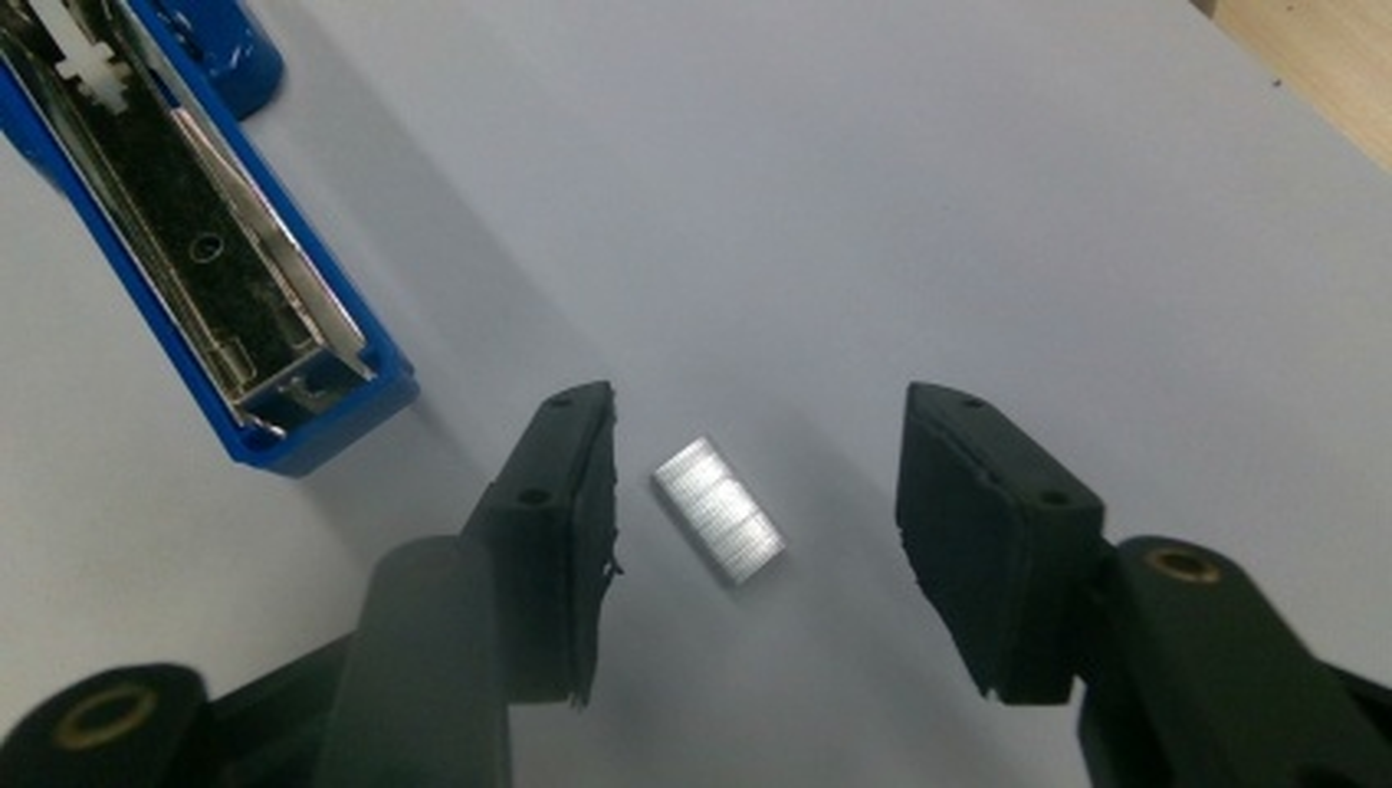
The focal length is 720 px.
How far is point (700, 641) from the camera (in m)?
0.123
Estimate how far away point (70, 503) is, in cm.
12.5
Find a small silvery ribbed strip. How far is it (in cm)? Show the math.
Pixel: (707, 497)
Edge pixels: (677, 454), (758, 565)
Apparent size = sqrt((758 - 677)^2 + (565 - 454)^2) = 137 px
Actual size ≈ 2.4 cm
Distance from the camera = focal length * actual size / apparent size = 720 * 2.4 / 137 = 12.6 cm
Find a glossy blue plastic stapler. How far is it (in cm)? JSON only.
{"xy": [132, 73], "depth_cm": 11.0}
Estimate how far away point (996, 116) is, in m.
0.152
